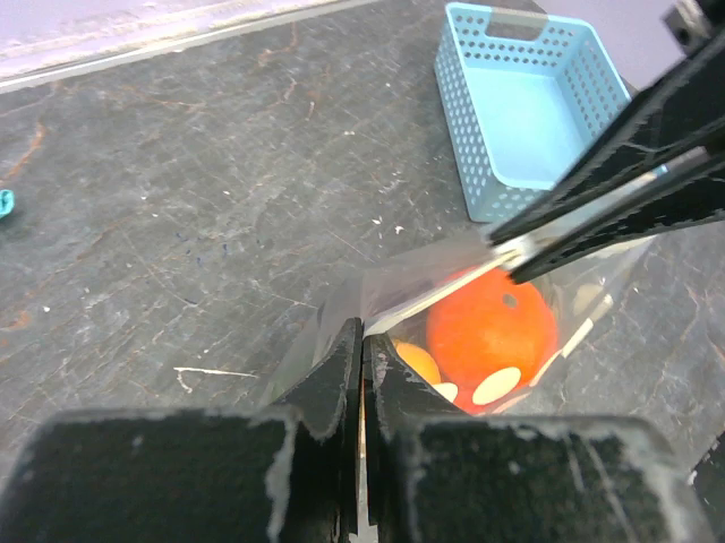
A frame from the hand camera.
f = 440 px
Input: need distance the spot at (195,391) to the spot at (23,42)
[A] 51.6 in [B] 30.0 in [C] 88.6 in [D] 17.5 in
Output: [D]
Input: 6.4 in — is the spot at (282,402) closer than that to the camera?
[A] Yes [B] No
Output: [A]
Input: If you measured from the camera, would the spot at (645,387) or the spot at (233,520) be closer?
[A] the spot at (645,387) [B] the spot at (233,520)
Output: [B]
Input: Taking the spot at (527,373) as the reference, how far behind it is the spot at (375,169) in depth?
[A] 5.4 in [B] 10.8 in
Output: [B]
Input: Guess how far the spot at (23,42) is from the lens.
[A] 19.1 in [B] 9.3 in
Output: [A]
